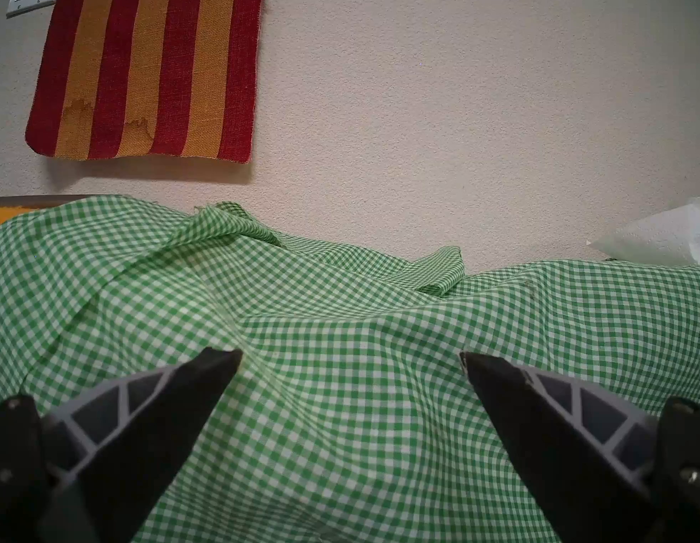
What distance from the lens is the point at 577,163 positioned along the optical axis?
0.541m

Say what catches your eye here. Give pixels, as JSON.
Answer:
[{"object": "roll", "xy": [698, 237]}]

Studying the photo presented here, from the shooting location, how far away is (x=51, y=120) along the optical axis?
1.396 feet

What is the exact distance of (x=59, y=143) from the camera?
43.2 cm

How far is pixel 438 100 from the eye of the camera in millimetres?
504

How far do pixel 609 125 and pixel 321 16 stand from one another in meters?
0.515

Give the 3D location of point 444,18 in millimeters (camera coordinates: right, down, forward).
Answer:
(145, -388, 486)

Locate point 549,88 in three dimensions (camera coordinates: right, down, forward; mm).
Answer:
(327, -299, 519)

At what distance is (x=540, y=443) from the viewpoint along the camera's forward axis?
0.247 feet

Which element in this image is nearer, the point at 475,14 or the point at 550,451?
the point at 550,451

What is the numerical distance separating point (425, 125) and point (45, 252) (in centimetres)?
49.0

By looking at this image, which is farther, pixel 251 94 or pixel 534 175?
pixel 534 175

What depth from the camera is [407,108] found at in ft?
1.643

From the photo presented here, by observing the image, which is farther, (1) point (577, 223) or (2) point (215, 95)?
(1) point (577, 223)

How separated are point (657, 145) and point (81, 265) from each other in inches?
33.36

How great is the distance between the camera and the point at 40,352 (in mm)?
137

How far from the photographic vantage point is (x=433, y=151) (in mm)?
514

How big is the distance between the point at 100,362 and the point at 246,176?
395 millimetres
